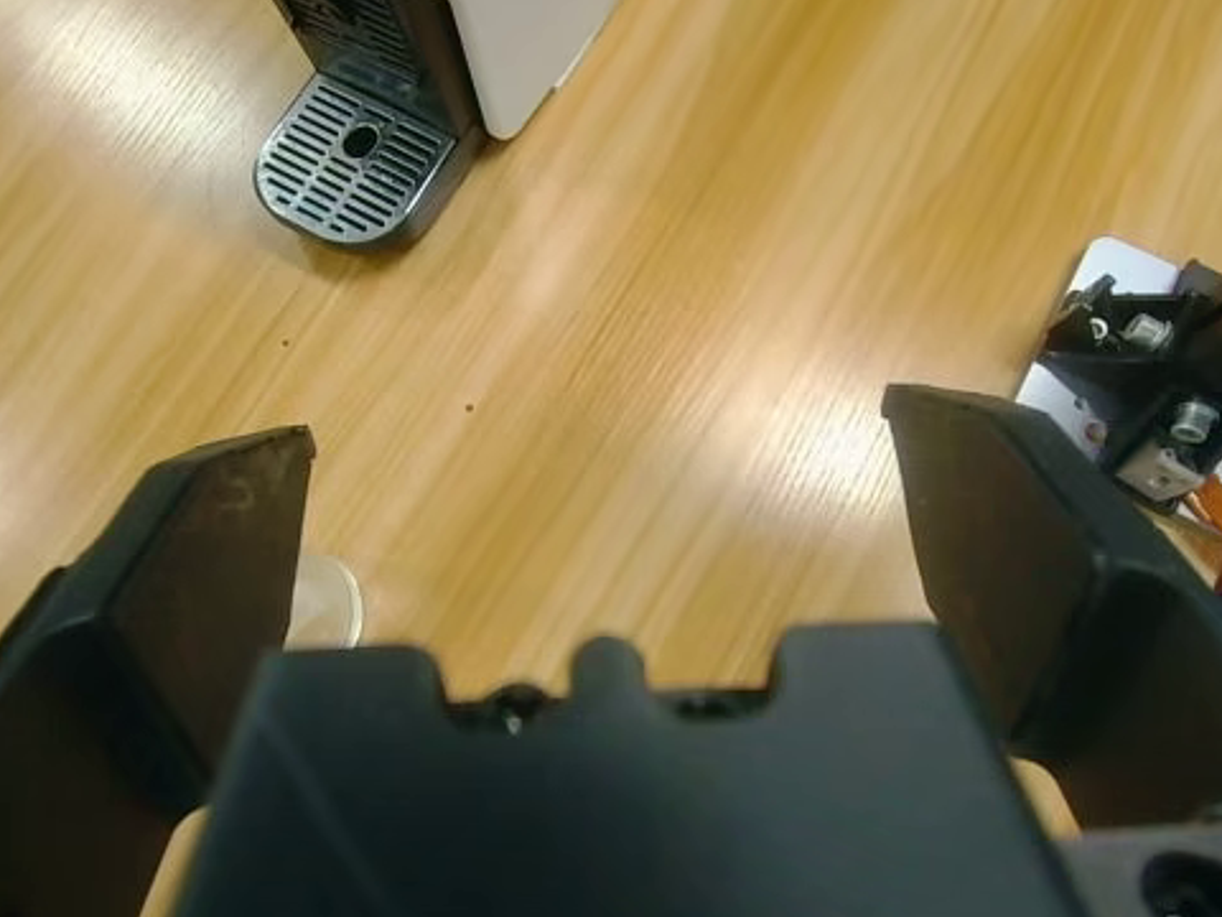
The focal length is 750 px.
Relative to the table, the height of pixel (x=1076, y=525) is 10.2 inches.
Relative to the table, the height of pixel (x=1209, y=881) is 11.2 inches.
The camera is 13.3 inches above the table.
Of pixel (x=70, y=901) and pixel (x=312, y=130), pixel (x=70, y=901) is higher.
